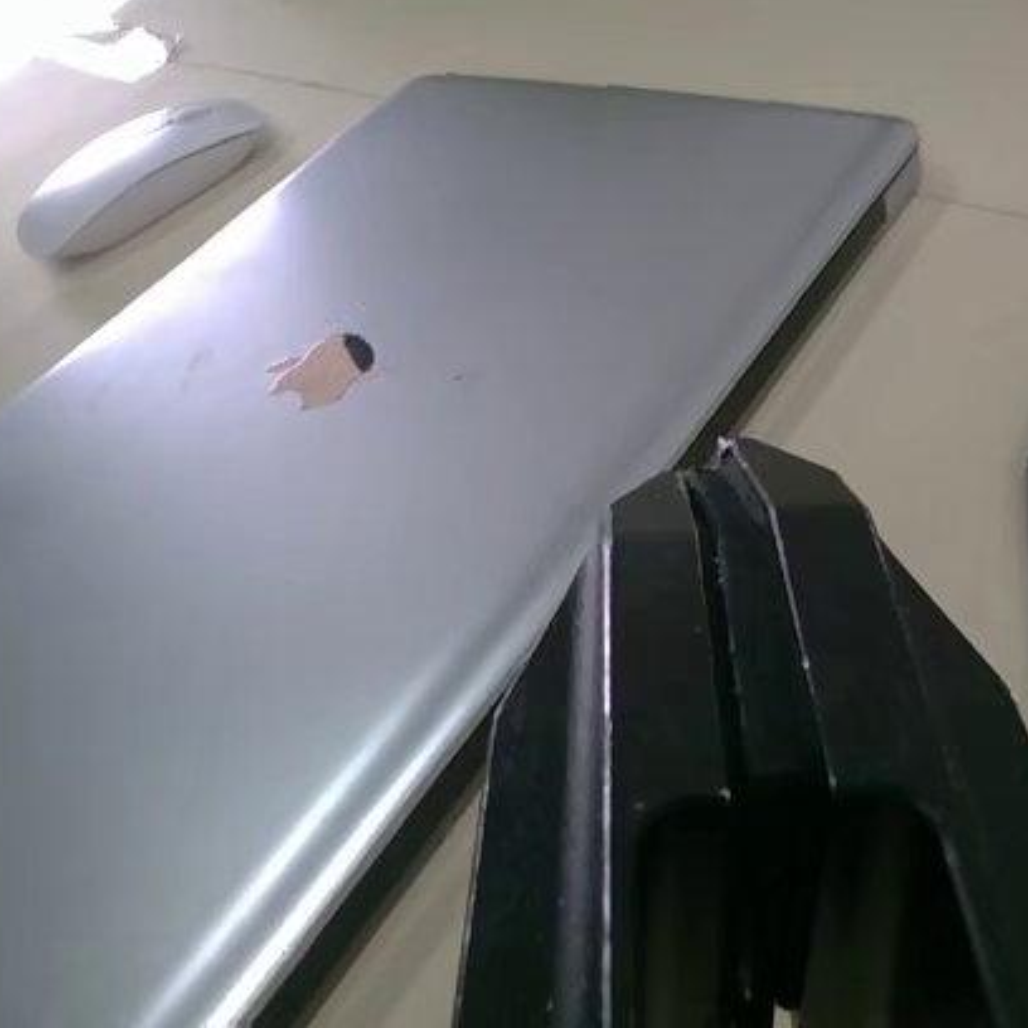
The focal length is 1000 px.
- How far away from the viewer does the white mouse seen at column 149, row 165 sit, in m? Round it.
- approx. 0.40 meters
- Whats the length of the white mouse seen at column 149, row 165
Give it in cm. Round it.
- approx. 11 centimeters
